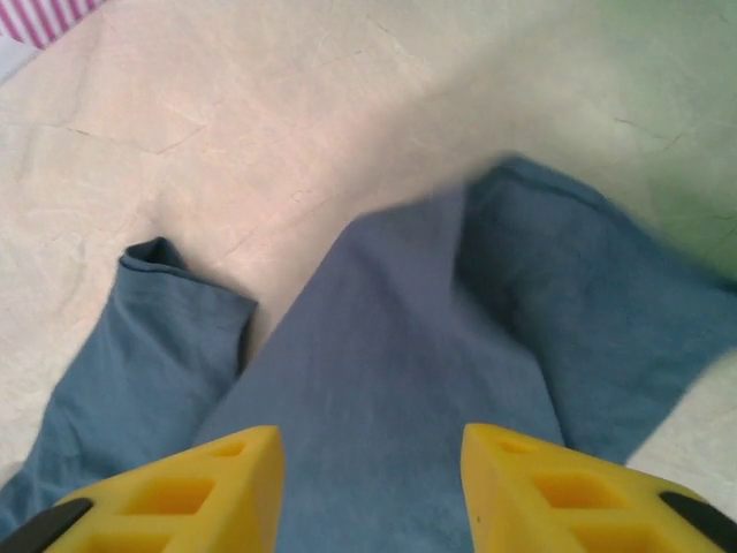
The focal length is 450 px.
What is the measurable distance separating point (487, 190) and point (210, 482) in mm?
156

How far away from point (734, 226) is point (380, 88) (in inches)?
5.78

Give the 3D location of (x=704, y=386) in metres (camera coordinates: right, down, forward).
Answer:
(0.129, 0.041, 0.170)

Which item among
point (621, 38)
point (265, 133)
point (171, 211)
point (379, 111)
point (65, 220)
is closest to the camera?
point (621, 38)

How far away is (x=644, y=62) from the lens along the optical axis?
164 millimetres

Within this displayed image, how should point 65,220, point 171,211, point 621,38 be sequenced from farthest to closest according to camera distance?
1. point 65,220
2. point 171,211
3. point 621,38

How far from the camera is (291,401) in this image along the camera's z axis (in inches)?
8.51

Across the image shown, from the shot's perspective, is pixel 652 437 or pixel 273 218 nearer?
pixel 652 437

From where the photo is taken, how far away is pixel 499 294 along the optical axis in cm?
19.0

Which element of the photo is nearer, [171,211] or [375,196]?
[375,196]

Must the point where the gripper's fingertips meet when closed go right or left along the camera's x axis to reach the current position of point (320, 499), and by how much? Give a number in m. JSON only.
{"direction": "left", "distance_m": 0.022}

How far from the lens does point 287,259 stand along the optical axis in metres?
0.23

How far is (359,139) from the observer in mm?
207

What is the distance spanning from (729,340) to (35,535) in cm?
20.7

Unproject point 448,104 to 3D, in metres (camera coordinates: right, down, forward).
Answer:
(0.036, -0.073, 0.191)

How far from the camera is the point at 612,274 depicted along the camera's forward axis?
175 mm

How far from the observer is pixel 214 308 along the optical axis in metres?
0.25

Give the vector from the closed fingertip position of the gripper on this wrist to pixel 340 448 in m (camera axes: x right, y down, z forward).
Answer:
(-0.012, 0.045, 0.120)

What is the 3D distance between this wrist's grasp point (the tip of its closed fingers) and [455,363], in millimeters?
108

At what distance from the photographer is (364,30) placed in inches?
7.87

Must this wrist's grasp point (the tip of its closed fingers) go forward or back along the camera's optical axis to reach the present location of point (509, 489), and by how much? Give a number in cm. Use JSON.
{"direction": "back", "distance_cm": 2.8}

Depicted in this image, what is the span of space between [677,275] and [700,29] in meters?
0.09

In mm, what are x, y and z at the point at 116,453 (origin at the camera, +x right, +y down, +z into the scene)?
(-160, 114, 291)

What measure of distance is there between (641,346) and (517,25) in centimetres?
13.5

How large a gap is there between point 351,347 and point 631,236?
12.2 centimetres

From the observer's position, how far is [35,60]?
27.9 cm
